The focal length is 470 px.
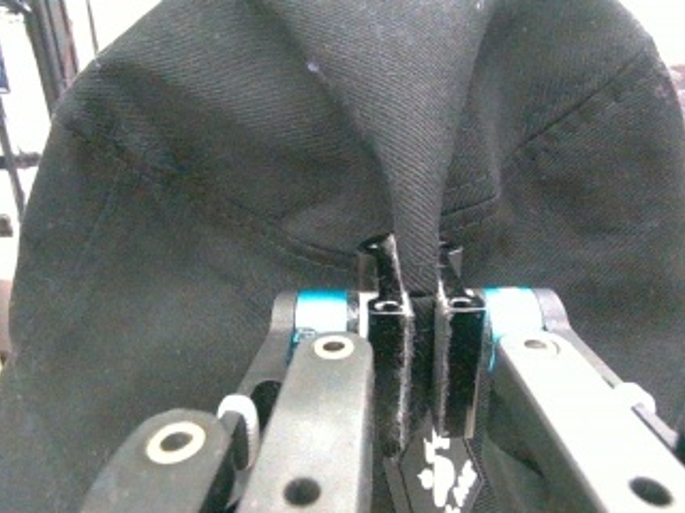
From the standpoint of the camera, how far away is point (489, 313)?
0.279ft

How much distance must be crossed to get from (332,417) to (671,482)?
38 mm

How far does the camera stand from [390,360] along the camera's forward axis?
0.087 m

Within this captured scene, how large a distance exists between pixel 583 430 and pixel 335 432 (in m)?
0.030

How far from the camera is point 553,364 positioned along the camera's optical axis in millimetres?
68

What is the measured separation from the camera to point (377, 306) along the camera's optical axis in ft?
0.286

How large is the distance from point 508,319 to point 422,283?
1.8 centimetres

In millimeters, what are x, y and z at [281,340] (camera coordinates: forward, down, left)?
(82, 15, 11)

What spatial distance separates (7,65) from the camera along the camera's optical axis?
3.455 ft

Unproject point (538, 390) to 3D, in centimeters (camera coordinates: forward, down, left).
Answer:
(6.3, 1.8, -2.7)

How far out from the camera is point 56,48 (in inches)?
46.46

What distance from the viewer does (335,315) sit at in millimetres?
88

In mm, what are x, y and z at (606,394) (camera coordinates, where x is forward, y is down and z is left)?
(62, 19, -36)

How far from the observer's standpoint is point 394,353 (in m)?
0.086

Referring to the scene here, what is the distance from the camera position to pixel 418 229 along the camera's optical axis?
9.7 centimetres
